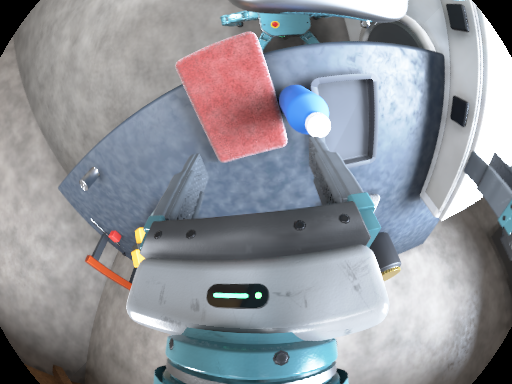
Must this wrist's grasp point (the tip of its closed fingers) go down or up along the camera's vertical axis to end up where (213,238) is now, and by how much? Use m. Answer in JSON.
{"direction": "down", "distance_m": 0.048}

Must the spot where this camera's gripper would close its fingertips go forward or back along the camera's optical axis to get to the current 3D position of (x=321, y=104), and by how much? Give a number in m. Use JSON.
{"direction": "forward", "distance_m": 0.132}

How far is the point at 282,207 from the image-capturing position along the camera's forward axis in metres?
0.707

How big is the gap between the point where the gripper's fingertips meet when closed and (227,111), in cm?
32.7

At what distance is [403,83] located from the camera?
33.7 cm

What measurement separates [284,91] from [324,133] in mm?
194

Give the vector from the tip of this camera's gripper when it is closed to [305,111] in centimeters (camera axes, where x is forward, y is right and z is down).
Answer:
(12.9, 8.9, -11.3)

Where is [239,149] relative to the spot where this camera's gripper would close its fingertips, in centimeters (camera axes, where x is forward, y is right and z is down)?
(34.0, -4.7, -9.2)

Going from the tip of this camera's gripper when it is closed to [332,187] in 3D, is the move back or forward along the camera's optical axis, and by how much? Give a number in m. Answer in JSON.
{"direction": "back", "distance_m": 0.062}

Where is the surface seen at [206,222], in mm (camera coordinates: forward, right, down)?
(70, -21, 13)

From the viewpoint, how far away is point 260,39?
71.4 centimetres

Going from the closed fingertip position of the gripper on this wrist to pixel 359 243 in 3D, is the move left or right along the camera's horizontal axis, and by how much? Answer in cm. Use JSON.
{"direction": "right", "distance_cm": 3.8}

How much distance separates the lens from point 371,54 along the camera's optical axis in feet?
0.997

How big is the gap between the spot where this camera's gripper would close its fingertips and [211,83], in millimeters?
337

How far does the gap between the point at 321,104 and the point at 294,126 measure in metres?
0.070

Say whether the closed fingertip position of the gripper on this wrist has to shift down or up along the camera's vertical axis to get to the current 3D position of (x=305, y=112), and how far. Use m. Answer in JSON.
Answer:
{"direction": "up", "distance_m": 0.111}

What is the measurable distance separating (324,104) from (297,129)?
75 millimetres

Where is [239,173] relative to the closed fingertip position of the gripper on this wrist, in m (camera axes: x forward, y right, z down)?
(0.446, -0.056, -0.034)

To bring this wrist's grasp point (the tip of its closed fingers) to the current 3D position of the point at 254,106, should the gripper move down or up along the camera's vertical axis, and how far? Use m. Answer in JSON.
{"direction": "up", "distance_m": 0.187}

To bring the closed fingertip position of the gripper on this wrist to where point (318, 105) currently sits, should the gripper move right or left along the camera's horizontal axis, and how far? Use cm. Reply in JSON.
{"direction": "right", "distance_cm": 11.5}
